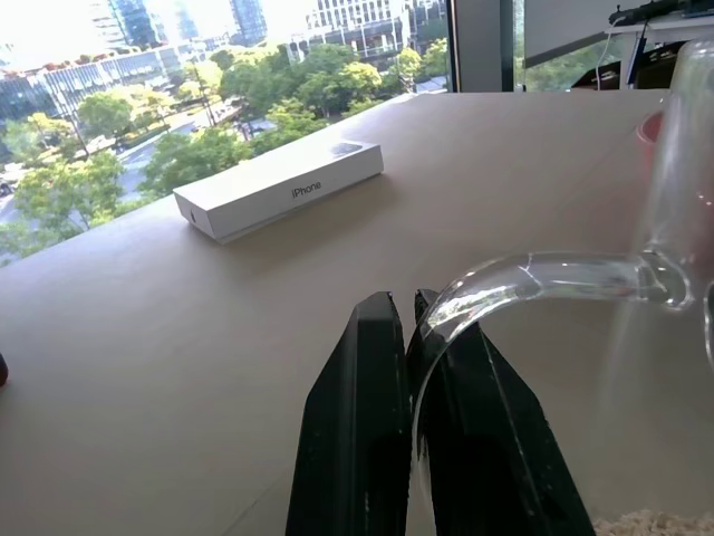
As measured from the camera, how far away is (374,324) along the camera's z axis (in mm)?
77

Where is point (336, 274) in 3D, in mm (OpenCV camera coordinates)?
(-19, 3, 277)

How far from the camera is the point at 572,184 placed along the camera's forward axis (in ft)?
1.06

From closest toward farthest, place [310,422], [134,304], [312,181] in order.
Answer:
[310,422] → [134,304] → [312,181]

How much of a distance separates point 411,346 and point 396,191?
0.31 m

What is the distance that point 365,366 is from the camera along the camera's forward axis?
69mm

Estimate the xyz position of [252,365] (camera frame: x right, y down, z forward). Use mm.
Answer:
(-56, 47, 216)

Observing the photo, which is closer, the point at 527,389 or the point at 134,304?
the point at 527,389

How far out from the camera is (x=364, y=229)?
12.87 inches

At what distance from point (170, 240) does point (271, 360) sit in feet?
0.71

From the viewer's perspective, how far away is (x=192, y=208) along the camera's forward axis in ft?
1.24

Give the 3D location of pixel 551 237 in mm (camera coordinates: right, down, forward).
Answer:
(107, -19, 260)

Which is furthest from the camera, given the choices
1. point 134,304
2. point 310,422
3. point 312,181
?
point 312,181

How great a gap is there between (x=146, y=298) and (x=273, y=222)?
0.388 feet

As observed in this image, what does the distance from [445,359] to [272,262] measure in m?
0.25

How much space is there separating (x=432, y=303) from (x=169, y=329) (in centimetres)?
21.8

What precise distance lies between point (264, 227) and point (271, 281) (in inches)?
3.72

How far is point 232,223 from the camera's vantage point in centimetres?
35.8

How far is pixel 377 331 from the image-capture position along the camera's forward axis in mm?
76

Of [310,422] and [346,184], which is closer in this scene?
[310,422]

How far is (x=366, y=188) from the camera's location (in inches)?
15.68

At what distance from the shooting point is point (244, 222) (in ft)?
1.19
